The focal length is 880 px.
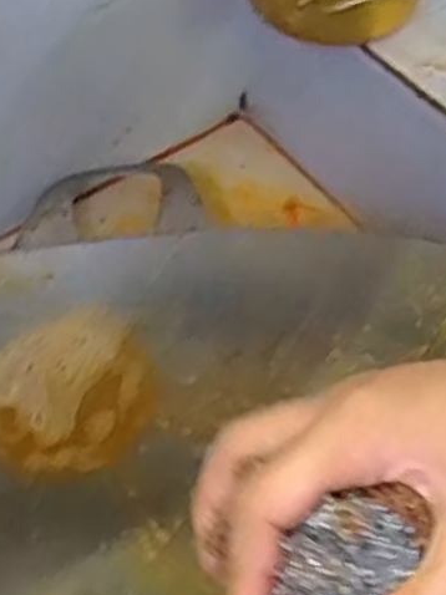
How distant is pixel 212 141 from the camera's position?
0.967 metres

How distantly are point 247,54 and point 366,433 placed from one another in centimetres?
75.4

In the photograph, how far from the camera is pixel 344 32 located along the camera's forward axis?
714mm

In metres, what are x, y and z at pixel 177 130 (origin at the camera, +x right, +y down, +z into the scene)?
(-0.050, -0.185, 0.994)

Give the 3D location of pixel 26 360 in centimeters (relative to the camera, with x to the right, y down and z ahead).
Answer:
(-17.5, 5.7, 79.3)

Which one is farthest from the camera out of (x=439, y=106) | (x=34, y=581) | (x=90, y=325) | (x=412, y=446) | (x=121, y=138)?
(x=121, y=138)

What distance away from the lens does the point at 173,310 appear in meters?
0.805

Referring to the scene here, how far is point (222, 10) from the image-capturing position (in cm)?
91.0

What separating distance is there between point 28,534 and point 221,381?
0.668 feet

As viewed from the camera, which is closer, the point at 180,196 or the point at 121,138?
the point at 180,196

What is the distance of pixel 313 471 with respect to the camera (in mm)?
252

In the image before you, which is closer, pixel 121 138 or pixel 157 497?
pixel 157 497

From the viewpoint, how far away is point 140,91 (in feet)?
3.134

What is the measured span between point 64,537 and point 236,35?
0.539 metres

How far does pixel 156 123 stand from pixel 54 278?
0.823 ft

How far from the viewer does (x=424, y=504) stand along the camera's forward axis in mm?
247

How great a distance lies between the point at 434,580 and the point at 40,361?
1.990 ft

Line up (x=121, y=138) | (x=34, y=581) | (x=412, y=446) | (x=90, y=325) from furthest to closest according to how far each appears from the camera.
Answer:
(x=121, y=138) → (x=90, y=325) → (x=34, y=581) → (x=412, y=446)

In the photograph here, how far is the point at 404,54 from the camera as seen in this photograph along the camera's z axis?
2.395 feet

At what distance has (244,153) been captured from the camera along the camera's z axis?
95.3 centimetres

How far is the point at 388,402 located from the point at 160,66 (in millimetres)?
751

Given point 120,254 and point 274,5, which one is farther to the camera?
point 120,254

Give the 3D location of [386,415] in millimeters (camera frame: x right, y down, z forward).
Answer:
(47, 34, 249)
